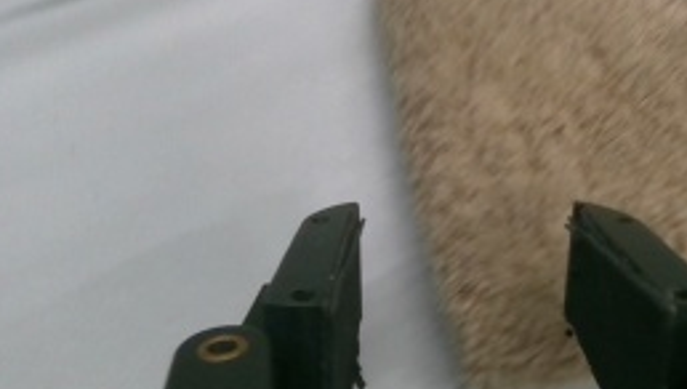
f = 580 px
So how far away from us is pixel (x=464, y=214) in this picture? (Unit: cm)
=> Pixel (x=464, y=214) sits about 13.6 centimetres away.
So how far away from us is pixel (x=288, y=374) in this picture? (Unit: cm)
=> Pixel (x=288, y=374) sits about 7.2 centimetres away.
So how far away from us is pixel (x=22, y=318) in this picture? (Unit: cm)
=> Pixel (x=22, y=318) sits about 12.6 centimetres away.
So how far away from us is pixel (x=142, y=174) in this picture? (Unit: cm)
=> Pixel (x=142, y=174) sits about 14.3 centimetres away.
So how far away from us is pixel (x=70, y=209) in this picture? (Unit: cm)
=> Pixel (x=70, y=209) sits about 13.8 centimetres away.
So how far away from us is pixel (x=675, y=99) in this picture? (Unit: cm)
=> Pixel (x=675, y=99) sits about 15.4 centimetres away.
